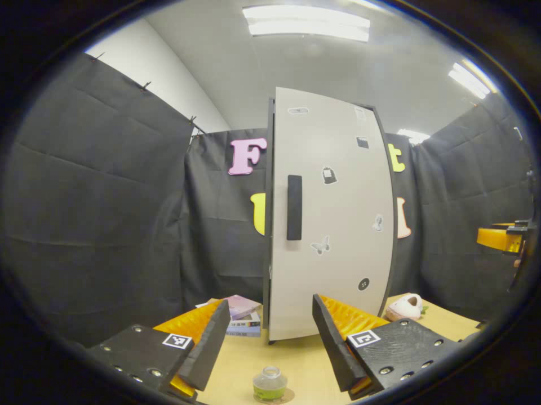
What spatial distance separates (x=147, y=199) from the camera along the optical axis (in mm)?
888

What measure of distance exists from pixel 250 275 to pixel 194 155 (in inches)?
43.52

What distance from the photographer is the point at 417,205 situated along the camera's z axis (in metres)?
0.91

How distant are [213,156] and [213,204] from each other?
0.46 metres

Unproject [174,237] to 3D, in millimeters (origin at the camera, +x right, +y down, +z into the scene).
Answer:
(-632, 259, 1047)

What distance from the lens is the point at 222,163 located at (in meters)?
1.33

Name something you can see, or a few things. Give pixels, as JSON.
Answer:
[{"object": "pink plush slipper", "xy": [404, 307]}, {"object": "coaster", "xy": [284, 398]}, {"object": "cabinet door", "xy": [331, 214]}, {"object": "table", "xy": [300, 360]}]

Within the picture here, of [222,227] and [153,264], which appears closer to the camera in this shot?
[153,264]

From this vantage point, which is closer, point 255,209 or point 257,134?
point 255,209

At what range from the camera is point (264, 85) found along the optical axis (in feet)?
7.07

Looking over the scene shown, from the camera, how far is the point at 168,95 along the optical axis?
1.44m

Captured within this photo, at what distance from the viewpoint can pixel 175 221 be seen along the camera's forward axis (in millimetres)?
1090

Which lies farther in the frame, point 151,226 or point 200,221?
point 200,221

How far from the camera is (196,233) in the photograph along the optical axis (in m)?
1.13

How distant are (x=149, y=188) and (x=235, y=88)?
2317mm

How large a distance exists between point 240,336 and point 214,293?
1.905 feet

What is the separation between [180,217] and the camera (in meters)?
1.14

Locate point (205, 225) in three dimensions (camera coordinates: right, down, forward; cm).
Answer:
(-43.1, 17.7, 114.1)
